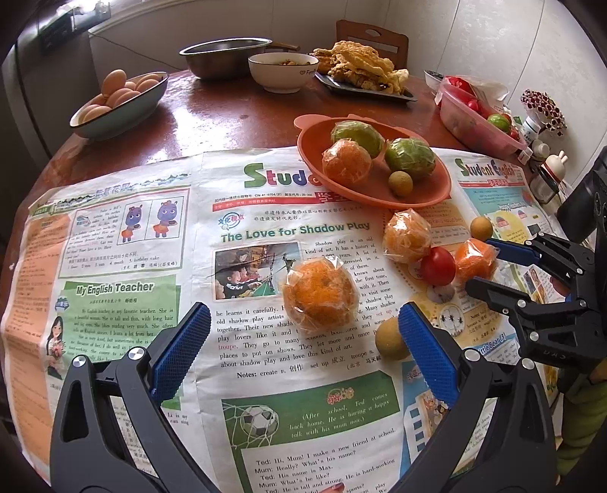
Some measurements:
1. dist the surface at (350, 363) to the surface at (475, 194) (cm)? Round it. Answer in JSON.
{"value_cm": 26}
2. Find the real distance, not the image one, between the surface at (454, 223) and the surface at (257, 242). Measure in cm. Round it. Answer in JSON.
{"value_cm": 19}
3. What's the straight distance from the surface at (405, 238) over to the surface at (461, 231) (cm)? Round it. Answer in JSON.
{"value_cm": 11}
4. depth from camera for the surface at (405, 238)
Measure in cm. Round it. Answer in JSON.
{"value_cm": 15}
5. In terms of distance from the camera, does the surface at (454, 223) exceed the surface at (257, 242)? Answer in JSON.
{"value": true}
